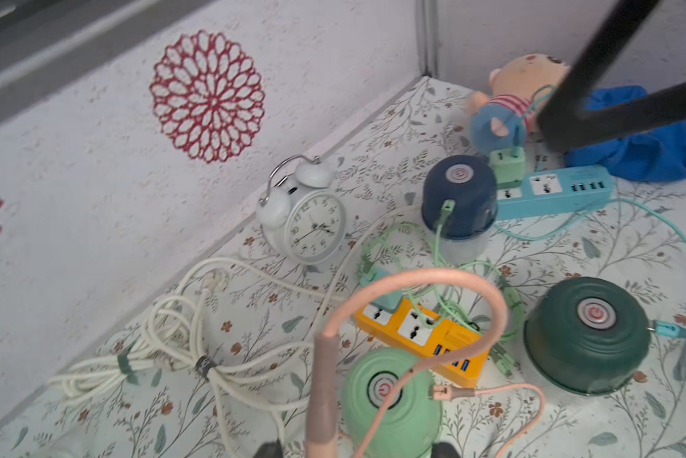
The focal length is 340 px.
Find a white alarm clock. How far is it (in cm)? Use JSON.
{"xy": [300, 211], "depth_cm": 41.4}
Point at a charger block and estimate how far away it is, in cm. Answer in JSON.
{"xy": [562, 190], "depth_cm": 44.1}
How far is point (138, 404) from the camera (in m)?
0.446
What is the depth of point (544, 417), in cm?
33.5
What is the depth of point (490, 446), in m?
0.333
